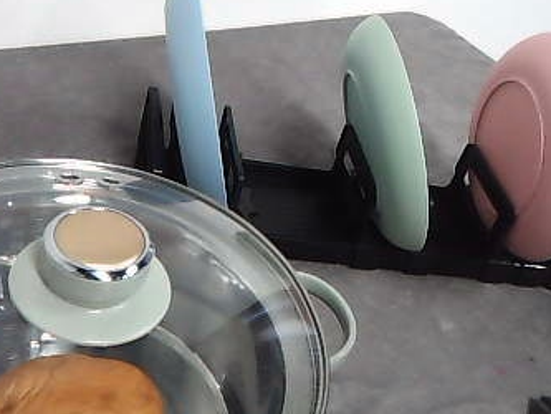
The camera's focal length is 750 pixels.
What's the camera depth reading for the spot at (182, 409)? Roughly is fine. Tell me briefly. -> Estimated at 0.44 m.
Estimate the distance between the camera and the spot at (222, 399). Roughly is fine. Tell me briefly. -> Roughly 0.44 m from the viewpoint.
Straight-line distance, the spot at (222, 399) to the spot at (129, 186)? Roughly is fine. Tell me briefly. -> Estimated: 0.14 m.
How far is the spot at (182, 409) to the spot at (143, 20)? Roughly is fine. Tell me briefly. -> Close to 0.56 m.
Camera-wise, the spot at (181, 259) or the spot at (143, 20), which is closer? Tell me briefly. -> the spot at (181, 259)
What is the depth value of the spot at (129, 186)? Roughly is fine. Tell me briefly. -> Close to 0.44 m.
